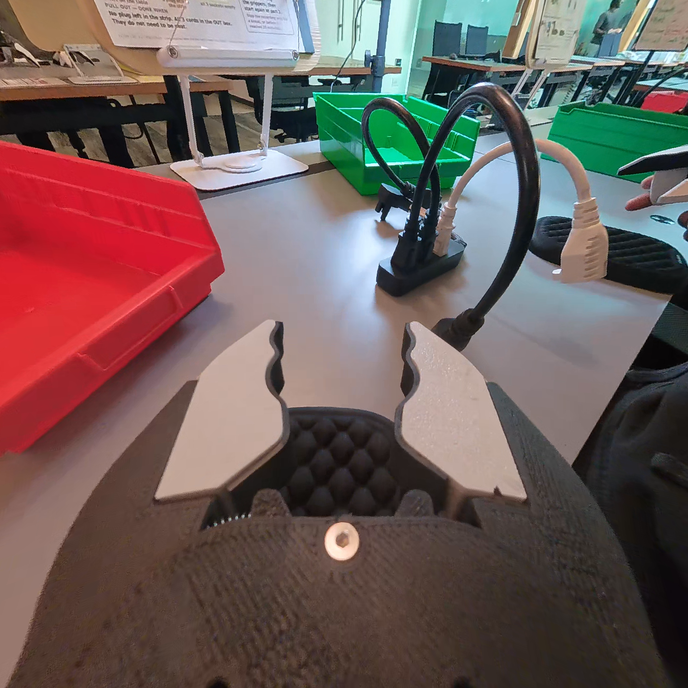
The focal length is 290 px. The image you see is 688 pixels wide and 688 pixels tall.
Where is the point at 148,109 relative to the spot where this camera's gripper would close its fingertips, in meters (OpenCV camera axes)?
(-0.877, -1.045, 1.151)

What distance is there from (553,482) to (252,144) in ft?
12.677

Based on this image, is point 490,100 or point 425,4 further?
point 425,4

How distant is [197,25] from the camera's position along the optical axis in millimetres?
389

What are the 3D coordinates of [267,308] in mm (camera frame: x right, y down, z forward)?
(-78, -36, 294)

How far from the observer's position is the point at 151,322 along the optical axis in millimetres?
224

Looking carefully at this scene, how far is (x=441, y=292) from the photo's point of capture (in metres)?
0.325

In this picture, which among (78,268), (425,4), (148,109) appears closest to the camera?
(78,268)

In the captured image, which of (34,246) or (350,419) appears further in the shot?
(34,246)

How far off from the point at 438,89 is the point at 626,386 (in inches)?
159.92

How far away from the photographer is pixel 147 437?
0.072m

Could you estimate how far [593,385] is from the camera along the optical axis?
24.7 cm

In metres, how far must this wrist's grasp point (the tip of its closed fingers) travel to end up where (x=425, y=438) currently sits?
0.081

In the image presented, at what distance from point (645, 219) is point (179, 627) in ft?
2.448

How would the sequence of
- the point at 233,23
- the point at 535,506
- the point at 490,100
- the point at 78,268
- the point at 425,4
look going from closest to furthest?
1. the point at 535,506
2. the point at 490,100
3. the point at 78,268
4. the point at 233,23
5. the point at 425,4

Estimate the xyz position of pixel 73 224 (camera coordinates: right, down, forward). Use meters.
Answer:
(-0.293, -0.130, 0.313)

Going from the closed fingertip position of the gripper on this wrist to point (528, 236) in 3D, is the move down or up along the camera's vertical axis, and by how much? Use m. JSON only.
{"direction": "up", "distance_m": 0.044}

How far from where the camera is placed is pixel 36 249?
339mm

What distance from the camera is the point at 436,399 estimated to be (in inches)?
3.33

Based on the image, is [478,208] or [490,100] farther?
[478,208]

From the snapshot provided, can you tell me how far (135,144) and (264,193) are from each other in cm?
334.5

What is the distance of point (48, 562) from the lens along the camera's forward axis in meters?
0.150

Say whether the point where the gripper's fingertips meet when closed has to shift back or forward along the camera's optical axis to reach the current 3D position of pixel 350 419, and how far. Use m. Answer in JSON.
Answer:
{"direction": "forward", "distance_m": 0.049}

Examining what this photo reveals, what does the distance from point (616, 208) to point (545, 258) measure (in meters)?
0.295

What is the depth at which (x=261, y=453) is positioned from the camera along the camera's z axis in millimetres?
69

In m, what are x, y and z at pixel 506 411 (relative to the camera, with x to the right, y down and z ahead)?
(0.046, 0.019, 0.081)

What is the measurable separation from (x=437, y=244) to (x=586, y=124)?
0.622m
